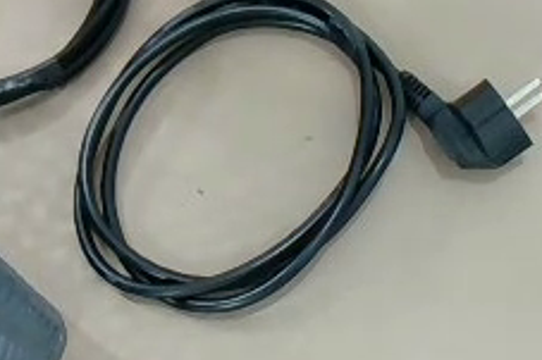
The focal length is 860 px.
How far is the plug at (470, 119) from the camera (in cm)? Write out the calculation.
Physical size ≈ 3.6 cm
Endpoints: (469, 168), (472, 87)
Apparent size = √((472 - 469)² + (168 - 87)²) = 81 px
Distance from the camera = focal length × physical size / apparent size = 860 × 3.6 / 81 = 38.2 cm
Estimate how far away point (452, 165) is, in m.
0.394
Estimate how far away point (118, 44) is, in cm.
42.5
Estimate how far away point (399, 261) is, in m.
0.382
